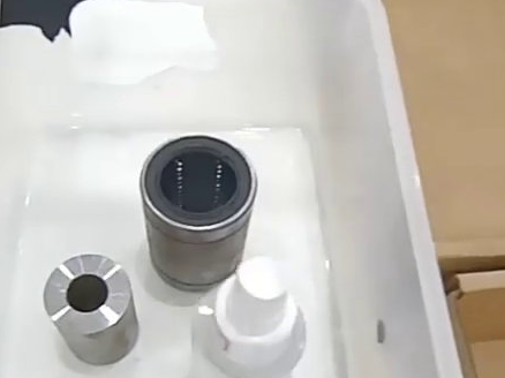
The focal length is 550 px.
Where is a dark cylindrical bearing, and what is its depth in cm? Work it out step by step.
Pixel: (196, 181)
Opposite edges: (198, 136), (198, 288)
Size in pixels = 288 - 136 = 152 px
True size ≈ 7.4 cm
Depth = focal length * true size / size in pixels = 550 * 7.4 / 152 = 26.8 cm
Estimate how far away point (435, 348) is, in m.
0.18
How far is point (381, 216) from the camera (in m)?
0.24
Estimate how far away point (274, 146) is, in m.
0.33
